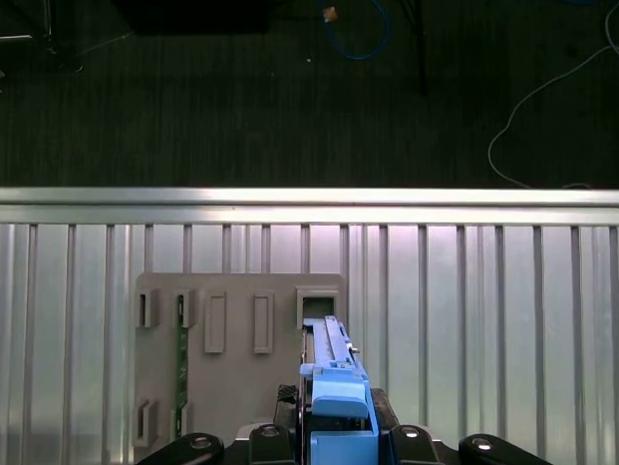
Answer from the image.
> Depth to the surface at (29, 203), please.
1) 15.6 in 2) 9.2 in
1
> How far does the surface at (466, 347) lie from the point of view of this shot?
1) 5.2 in 2) 9.0 in 3) 15.6 in
3
> Compare the depth of the surface at (123, 238) and the surface at (333, 443); which is closer to the camera?
1) the surface at (123, 238) 2) the surface at (333, 443)
2
